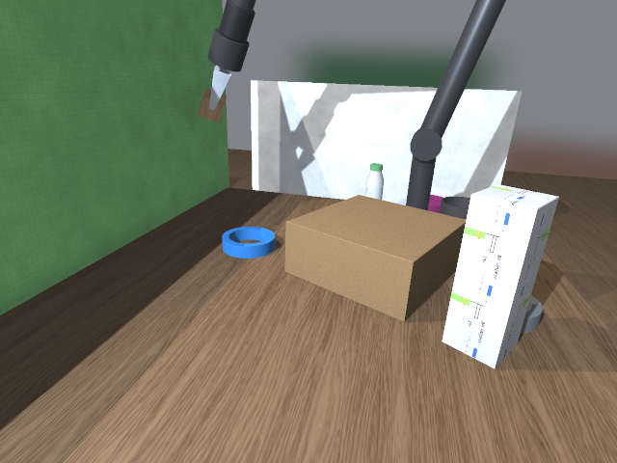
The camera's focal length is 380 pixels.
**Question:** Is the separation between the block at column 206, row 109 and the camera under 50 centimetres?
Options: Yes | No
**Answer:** No

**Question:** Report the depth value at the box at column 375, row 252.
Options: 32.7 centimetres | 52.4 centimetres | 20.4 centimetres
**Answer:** 52.4 centimetres

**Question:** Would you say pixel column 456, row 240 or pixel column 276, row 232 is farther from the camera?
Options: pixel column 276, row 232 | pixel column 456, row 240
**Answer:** pixel column 276, row 232

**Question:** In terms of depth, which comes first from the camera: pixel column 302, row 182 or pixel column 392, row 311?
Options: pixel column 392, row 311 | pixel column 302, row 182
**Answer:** pixel column 392, row 311

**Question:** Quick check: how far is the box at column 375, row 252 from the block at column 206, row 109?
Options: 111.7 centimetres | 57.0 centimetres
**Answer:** 57.0 centimetres

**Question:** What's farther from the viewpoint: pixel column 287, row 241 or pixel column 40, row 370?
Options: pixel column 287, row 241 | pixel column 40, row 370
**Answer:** pixel column 287, row 241

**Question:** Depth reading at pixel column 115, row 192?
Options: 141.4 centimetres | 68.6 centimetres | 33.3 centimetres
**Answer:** 68.6 centimetres

